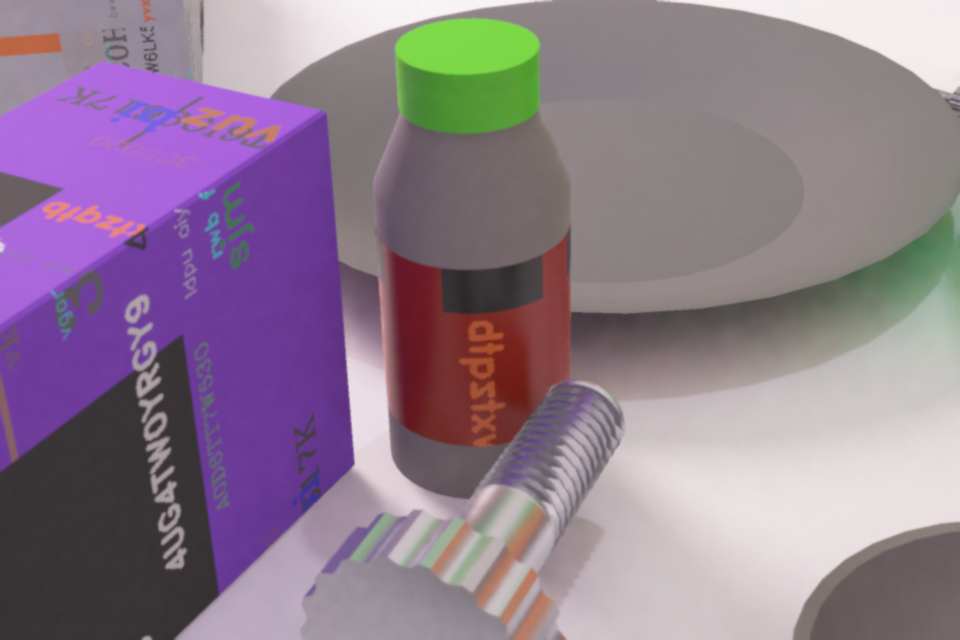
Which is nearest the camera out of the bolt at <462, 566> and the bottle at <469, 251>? the bolt
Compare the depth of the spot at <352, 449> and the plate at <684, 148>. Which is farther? the plate at <684, 148>
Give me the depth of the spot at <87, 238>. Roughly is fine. 31 cm
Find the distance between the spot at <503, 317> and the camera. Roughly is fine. 36 cm
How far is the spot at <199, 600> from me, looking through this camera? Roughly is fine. 35 cm
